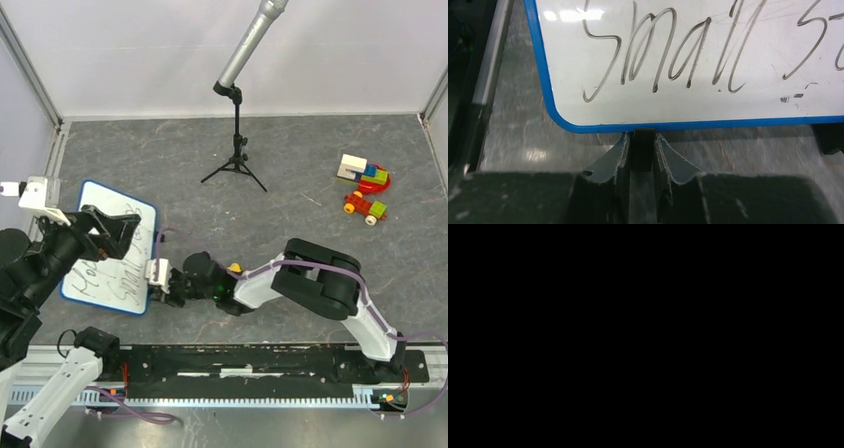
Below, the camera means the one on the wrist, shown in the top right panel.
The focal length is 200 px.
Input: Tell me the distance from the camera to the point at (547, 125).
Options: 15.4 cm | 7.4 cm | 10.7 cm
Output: 15.4 cm
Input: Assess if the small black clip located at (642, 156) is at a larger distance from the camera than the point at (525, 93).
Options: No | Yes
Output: No
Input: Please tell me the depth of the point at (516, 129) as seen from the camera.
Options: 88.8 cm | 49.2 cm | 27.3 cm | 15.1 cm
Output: 15.1 cm
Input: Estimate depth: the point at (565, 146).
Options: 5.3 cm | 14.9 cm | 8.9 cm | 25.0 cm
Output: 14.9 cm
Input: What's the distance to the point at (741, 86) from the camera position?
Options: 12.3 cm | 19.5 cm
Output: 12.3 cm
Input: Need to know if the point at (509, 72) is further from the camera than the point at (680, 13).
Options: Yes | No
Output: Yes
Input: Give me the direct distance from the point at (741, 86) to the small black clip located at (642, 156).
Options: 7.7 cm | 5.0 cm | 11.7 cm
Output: 7.7 cm
